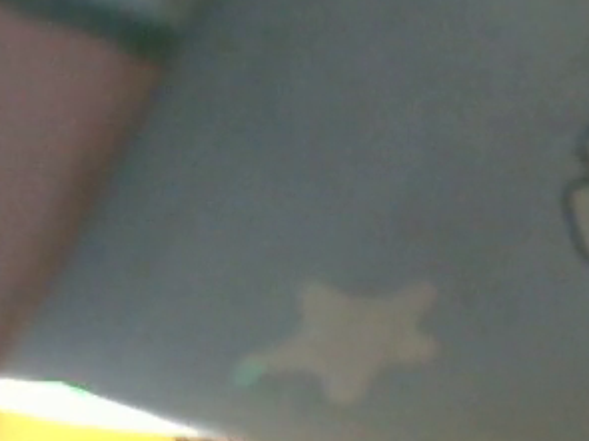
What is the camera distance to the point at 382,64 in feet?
0.14

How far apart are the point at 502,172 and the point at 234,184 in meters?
0.02

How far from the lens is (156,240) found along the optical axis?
0.164 feet

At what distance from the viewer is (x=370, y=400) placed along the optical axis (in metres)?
0.05

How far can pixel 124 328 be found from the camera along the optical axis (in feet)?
0.18

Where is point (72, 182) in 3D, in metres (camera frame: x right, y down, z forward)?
(-0.013, -0.002, 0.048)

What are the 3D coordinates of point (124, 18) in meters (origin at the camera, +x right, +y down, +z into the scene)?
(-0.009, -0.011, 0.042)

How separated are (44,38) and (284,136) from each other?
0.043 feet

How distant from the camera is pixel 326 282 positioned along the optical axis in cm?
4.9

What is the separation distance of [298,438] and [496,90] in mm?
29

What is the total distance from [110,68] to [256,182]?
1.0 cm

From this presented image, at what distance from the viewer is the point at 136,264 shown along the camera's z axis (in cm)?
5.1

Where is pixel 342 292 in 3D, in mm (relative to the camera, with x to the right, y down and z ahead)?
(3, 4, 49)

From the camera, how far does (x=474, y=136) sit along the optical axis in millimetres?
43

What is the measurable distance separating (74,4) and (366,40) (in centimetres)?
1.5

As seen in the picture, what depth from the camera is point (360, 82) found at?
0.140ft

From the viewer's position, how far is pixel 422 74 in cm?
4.2
